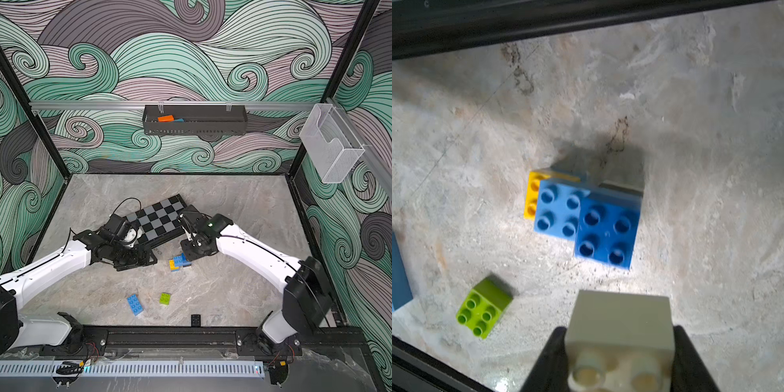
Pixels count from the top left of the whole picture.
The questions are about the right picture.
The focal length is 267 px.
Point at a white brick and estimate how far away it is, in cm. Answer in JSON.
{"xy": [621, 315], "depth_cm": 7.8}
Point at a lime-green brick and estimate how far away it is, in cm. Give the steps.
Pixel: (485, 307)
Endpoints: (468, 294), (500, 317)
Size in the image = sqrt((500 - 468)^2 + (317 - 294)^2) = 39 px
True size: about 3.3 cm
Depth = focal length * true size / size in the image = 267 * 3.3 / 39 = 22.6 cm
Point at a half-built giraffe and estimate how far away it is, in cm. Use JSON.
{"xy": [585, 216], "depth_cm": 15.2}
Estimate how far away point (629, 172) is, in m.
0.216
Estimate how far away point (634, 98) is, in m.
0.207
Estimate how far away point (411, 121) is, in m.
0.225
